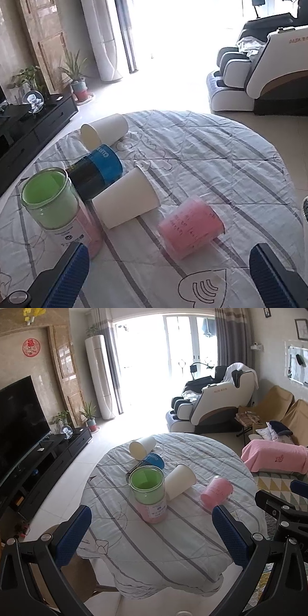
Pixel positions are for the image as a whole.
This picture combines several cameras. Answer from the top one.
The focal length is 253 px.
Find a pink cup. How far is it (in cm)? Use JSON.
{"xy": [191, 228], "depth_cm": 30.1}
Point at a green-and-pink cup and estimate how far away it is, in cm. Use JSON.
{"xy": [58, 208], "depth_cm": 26.8}
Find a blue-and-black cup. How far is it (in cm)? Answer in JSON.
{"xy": [96, 169], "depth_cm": 41.0}
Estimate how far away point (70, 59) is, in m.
2.230
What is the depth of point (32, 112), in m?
1.725
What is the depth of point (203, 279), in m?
0.301
